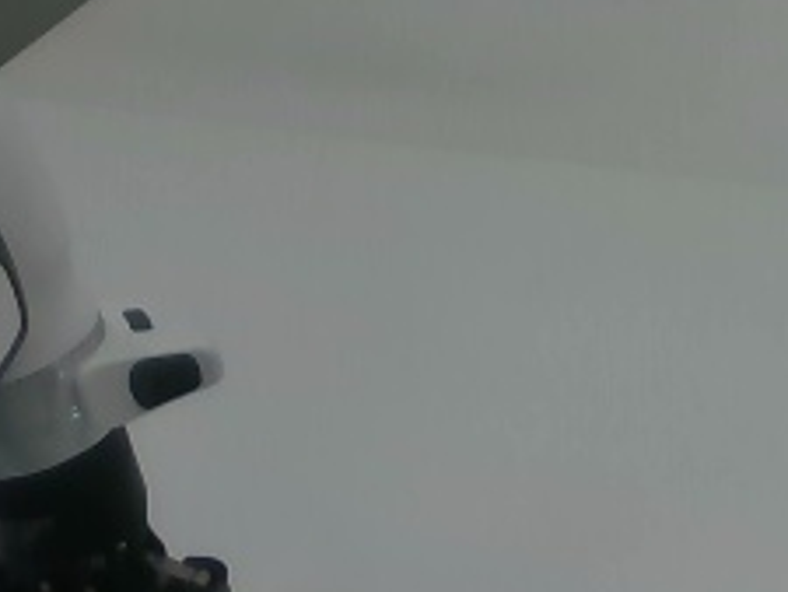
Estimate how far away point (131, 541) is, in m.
0.968
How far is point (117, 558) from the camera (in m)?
0.972
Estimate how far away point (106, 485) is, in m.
0.952
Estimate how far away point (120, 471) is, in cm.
96.1
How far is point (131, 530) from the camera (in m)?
0.968
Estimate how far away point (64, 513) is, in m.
0.943
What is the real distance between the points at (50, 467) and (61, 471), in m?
0.015
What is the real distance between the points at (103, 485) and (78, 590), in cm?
6.3
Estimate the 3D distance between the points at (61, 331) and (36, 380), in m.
0.023
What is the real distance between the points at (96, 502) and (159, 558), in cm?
4.8
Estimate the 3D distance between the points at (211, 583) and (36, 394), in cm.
13.2
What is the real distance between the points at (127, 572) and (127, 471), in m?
0.048
